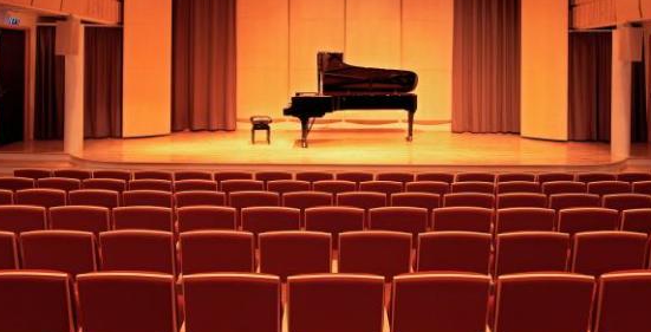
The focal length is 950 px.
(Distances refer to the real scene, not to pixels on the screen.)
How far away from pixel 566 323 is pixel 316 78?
17.5 metres

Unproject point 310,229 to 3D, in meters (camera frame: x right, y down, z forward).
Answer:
(-0.11, 0.47, 6.95)

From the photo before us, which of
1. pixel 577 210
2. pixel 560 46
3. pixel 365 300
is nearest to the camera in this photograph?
pixel 365 300

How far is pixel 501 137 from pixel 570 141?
146 centimetres

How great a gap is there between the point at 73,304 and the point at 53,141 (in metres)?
15.2

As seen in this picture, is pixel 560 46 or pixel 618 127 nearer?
pixel 618 127

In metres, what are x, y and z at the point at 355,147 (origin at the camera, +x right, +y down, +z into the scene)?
(0.53, -0.34, 17.08)

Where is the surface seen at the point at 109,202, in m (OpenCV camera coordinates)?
(-1.86, 0.32, 8.22)

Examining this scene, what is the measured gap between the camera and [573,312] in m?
4.35

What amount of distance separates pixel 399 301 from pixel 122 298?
50.1 inches

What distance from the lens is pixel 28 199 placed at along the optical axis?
8.28m

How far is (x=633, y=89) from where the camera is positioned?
61.3 feet

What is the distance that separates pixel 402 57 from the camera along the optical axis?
21.6 meters

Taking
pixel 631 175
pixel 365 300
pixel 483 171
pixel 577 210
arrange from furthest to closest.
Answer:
pixel 483 171
pixel 631 175
pixel 577 210
pixel 365 300

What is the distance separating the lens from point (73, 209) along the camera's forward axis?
693cm

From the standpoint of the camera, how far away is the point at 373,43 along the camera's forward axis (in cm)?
2165

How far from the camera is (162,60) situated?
19.5 m

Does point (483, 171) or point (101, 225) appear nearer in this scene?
point (101, 225)

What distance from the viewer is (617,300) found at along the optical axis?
4.36 meters

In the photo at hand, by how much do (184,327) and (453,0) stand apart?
1796 centimetres

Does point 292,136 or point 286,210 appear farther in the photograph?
point 292,136

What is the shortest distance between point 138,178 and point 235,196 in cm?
254

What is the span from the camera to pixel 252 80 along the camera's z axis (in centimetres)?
2162
